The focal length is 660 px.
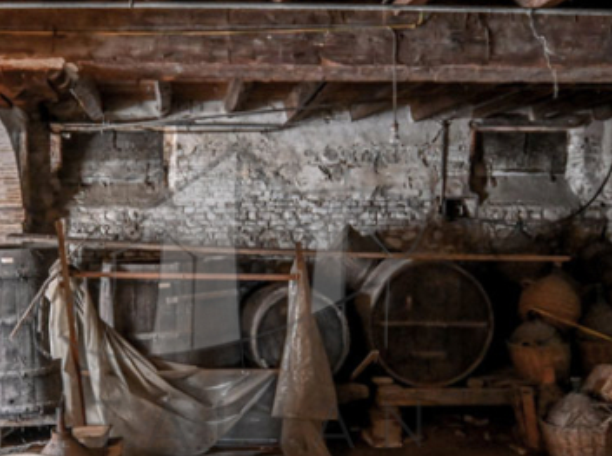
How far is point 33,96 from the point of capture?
11.0 ft

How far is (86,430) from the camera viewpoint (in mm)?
3306

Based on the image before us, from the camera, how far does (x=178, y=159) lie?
6843mm

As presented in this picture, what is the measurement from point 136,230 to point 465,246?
3.47 meters

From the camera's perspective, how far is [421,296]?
5366 mm

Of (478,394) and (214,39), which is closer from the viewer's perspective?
(214,39)

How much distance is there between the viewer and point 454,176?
23.7ft

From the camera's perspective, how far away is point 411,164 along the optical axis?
283 inches

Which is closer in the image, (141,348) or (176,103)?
(141,348)

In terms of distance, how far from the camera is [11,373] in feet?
13.6

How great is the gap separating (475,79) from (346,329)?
2.30 metres

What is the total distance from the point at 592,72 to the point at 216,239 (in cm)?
411

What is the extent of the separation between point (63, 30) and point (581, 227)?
587cm

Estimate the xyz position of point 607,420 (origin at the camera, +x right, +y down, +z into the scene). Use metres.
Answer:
(2.11, 1.37, 4.74)

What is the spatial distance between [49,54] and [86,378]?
2.24 meters

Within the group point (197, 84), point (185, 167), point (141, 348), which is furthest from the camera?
point (185, 167)

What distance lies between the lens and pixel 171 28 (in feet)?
10.6

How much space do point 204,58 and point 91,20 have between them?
1.84 feet

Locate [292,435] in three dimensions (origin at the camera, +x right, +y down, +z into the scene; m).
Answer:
(-0.10, 1.51, 4.63)

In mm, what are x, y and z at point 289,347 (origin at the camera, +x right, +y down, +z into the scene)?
(-125, 851, 4596)

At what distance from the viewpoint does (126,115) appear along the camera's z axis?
6.74 meters

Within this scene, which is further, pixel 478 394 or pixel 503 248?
pixel 503 248

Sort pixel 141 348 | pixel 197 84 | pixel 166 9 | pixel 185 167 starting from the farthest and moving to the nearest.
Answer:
pixel 185 167 → pixel 197 84 → pixel 141 348 → pixel 166 9
